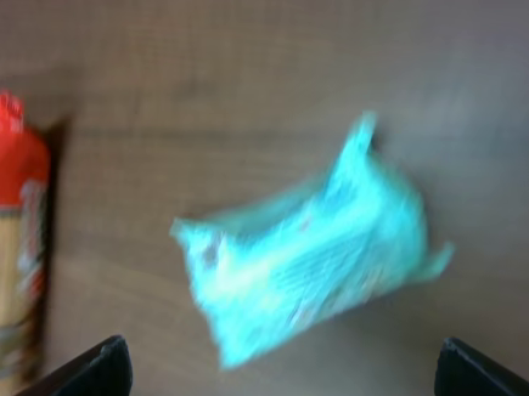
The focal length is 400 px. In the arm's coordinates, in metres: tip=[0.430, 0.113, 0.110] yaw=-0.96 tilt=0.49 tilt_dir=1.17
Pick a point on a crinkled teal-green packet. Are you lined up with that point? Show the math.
Crinkled teal-green packet: at (293, 256)
Where the gripper would land: (337, 284)
Gap right in the picture ≈ -0.021 m
Gap up in the picture ≈ 0.012 m
Picture right, in the arm's axes = (cos(yaw), sin(yaw)) = (cos(-0.96), sin(-0.96)) = (0.574, -0.819)
Picture up, in the arm's axes = (-sin(yaw), cos(yaw)) = (0.819, 0.574)
Move = gap right × picture right + gap up × picture up = -0.021 × (0.574, -0.819) + 0.012 × (0.819, 0.574) = (-0.002, 0.024) m
Target = tip + move = (0.430, 0.113) + (-0.002, 0.024) = (0.428, 0.137) m
Distance to move = √((-0.002)² + 0.024²) = 0.024 m
Lined up (within 0.02 m)? 0.024 ≥ 0.02, so no
